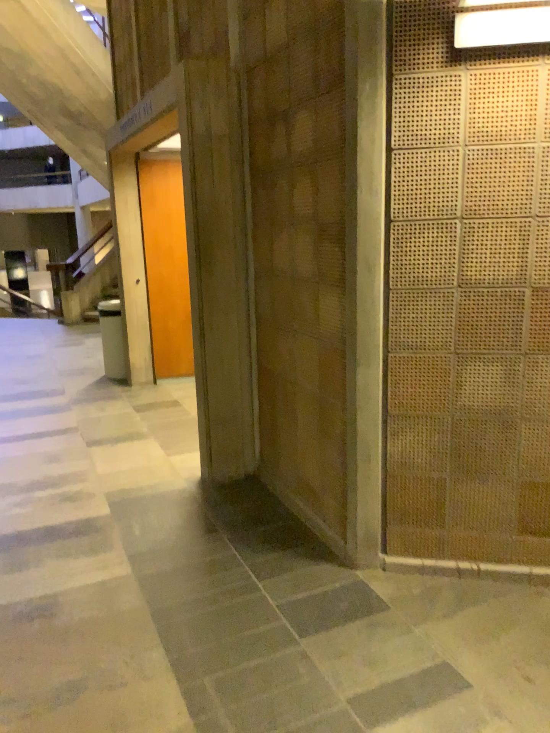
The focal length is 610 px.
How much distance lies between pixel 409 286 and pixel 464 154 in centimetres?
50

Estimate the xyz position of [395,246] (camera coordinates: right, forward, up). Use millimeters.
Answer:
(457, 2299, 422)

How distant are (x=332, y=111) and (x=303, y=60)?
0.35 meters

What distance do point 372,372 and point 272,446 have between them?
115 centimetres

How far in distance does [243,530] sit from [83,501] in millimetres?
983

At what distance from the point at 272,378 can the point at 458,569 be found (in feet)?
4.32

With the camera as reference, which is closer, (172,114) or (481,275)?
(481,275)

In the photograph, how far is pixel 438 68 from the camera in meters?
2.13

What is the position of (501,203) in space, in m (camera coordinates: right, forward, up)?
(0.81, 2.18, 0.55)

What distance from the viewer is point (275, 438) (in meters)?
3.32

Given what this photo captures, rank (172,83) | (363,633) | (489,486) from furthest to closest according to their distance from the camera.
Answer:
(172,83), (489,486), (363,633)

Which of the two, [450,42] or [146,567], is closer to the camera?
[450,42]

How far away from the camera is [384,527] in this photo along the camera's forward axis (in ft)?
8.34

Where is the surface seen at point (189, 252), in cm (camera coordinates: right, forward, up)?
(-45, 324, 56)

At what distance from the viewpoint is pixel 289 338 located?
3023 mm

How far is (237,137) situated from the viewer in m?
3.26

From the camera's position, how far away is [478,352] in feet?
7.59

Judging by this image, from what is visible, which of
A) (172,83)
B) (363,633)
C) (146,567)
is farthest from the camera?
(172,83)

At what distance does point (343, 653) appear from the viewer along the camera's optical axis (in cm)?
213

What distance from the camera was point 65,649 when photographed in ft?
7.18

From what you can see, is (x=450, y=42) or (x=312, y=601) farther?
(x=312, y=601)

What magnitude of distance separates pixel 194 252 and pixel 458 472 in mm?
1719

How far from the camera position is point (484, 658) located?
6.82 ft
